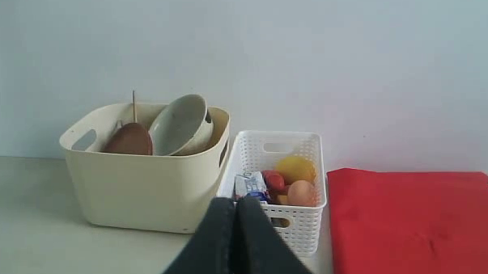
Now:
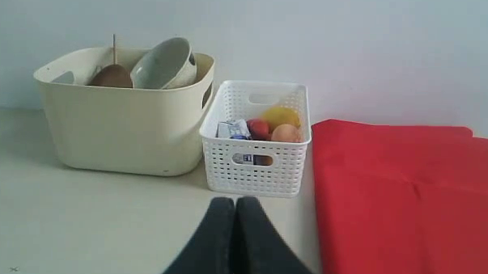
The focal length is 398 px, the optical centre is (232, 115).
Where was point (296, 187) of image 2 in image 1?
[313, 247]
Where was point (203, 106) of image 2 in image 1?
[220, 164]
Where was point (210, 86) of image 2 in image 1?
[225, 143]
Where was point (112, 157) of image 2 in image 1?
[133, 216]
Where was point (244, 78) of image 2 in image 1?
[258, 128]
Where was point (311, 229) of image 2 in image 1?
out of view
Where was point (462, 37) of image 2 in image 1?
[473, 88]
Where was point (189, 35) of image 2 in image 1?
[204, 89]
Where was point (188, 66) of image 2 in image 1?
[205, 125]
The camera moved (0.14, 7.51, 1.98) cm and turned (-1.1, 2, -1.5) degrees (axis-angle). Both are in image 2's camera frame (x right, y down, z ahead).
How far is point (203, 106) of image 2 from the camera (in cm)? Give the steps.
Match in image 1: (220, 164)
Lens distortion: small
Without the rotation = (220, 164) rotated by (1.1, -2, 1.5) degrees = (205, 156)
Parallax in y = 156 − 106 = 50 px
Pixels from centre = 156 − 115 = 41 px
Depth = (focal length × move down − pixels from centre × move ahead) ÷ parallax = (398 × 7.51 − 41 × 1.98) ÷ 50 = (2988.98 − 81.18) ÷ 50 = 2907.8 ÷ 50 = 58.2 cm
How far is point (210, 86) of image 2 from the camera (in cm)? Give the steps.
Match in image 1: (225, 143)
Lens distortion: small
Without the rotation = (225, 143) rotated by (1.1, -2, 1.5) degrees = (210, 135)
Parallax in y = 135 − 86 = 49 px
Pixels from centre = 135 − 115 = 20 px
Depth = (focal length × move down − pixels from centre × move ahead) ÷ parallax = (398 × 7.51 − 20 × 1.98) ÷ 49 = (2988.98 − 39.6) ÷ 49 = 2949.38 ÷ 49 = 60.2 cm
